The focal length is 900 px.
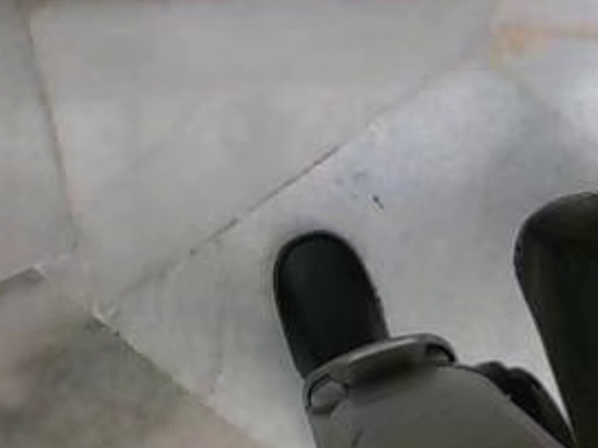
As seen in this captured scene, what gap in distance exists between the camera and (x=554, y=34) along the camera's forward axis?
643mm

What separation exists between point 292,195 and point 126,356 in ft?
0.556

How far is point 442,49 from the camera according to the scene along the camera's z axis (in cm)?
64.0

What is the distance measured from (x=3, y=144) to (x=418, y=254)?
0.309 metres

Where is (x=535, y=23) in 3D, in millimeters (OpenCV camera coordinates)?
(162, -140, 641)

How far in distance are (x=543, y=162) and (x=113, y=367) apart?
0.341 m

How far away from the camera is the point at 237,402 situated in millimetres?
664

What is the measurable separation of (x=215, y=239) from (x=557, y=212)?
0.553 meters

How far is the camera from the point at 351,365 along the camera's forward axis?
0.507 meters

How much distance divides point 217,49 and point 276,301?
0.184 m

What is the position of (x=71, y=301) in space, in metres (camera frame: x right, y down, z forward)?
(-0.167, 0.057, 0.649)

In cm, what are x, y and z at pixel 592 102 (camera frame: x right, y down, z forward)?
(20.1, -8.5, 65.0)

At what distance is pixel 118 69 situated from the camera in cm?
63.1

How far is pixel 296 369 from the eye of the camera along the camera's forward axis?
0.633 meters

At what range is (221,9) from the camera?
630 millimetres

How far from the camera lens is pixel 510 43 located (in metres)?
0.642

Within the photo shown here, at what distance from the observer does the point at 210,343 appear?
2.159ft

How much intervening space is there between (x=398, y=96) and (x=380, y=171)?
0.054 m
